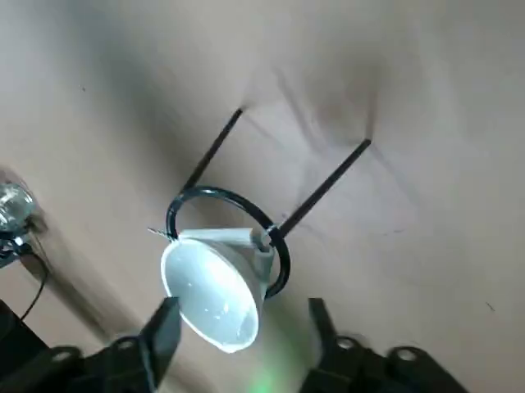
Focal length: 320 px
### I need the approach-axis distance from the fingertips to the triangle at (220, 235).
13mm

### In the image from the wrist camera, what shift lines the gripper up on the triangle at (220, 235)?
left: 14mm, up: 34mm

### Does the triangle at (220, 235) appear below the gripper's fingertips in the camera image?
no

